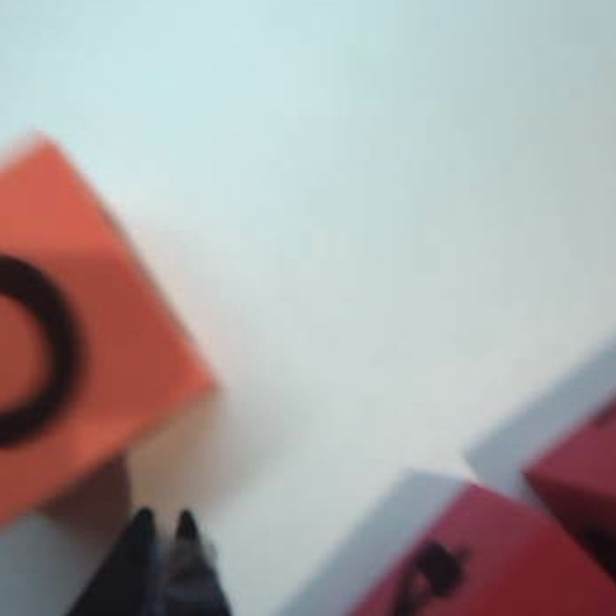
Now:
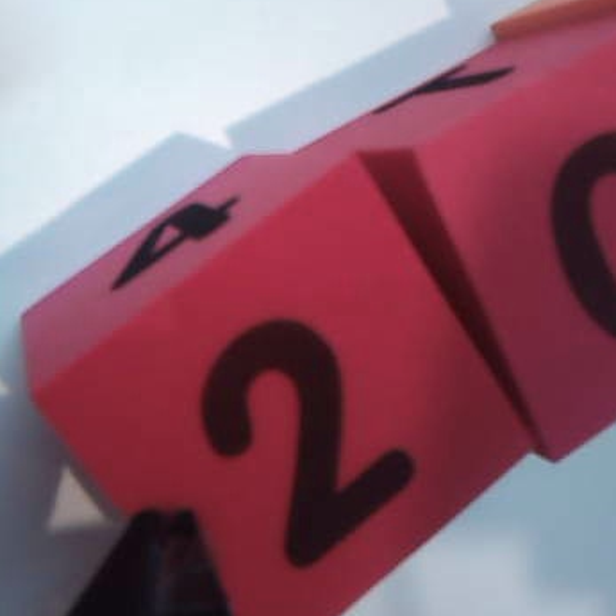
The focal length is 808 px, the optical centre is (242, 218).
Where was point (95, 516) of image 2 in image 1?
out of view
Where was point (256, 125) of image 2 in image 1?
[488, 443]
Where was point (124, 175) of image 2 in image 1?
[383, 505]
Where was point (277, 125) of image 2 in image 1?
[507, 440]
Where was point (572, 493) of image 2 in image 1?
out of view
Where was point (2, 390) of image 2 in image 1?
out of view
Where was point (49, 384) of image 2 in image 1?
out of view
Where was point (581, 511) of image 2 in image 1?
out of view
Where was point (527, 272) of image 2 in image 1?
out of view
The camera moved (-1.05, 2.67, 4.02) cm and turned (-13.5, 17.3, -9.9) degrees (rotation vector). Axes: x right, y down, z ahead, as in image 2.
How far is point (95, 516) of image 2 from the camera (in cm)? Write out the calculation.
In image 1: out of view, so can't triangulate
Depth by eye ≈ 14.9 cm
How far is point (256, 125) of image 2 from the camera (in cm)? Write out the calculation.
In image 1: (488, 443)
Lens distortion: small
Without the rotation = (488, 443) rotated by (13.5, -17.3, 9.9) degrees = (210, 257)
Shift in y = 257 − 125 = 132 px
Pixels from centre = 257 − 218 = 39 px
Depth = (focal length × move down − pixels from centre × move ahead) / shift = (808 × 2.67 − 39 × 4.02) / 132 = (2157.36 − 156.78) / 132 = 2000.58 / 132 = 15.2 cm
